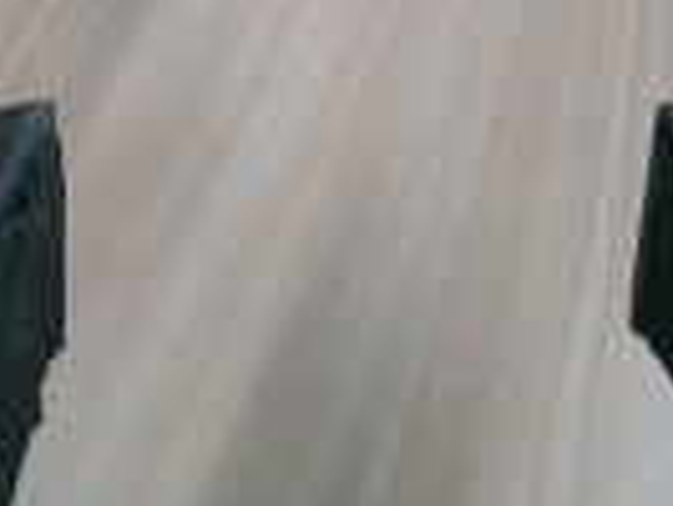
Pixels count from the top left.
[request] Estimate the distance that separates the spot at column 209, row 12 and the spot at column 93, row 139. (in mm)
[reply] 36
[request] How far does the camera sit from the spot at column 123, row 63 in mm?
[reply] 207
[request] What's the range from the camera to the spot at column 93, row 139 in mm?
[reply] 199
